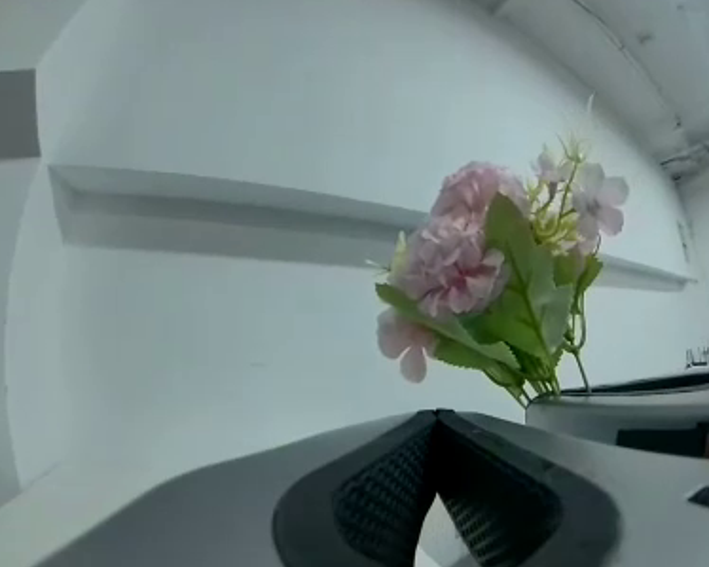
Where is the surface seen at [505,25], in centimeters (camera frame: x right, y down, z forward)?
(82.9, -162.3, 122.7)

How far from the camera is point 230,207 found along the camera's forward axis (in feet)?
2.578

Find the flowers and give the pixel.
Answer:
(510, 277)

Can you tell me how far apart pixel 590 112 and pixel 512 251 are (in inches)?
93.22

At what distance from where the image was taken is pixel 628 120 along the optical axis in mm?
1638

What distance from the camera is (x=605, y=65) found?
125.9 centimetres

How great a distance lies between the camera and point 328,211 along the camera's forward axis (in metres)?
0.837

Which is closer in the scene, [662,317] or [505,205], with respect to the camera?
[505,205]

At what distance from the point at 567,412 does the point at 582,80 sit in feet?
8.868

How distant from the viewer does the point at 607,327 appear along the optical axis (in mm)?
1216

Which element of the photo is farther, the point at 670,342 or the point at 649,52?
the point at 670,342

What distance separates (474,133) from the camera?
0.979m

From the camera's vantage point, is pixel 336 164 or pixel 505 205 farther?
pixel 336 164

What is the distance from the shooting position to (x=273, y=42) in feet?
2.551

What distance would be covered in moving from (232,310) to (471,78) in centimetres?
129.9

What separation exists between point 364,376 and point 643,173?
117.82 inches

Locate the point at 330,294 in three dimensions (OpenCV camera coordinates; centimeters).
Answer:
(-6.8, 3.2, 82.4)

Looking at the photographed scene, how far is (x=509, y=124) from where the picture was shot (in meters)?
1.059
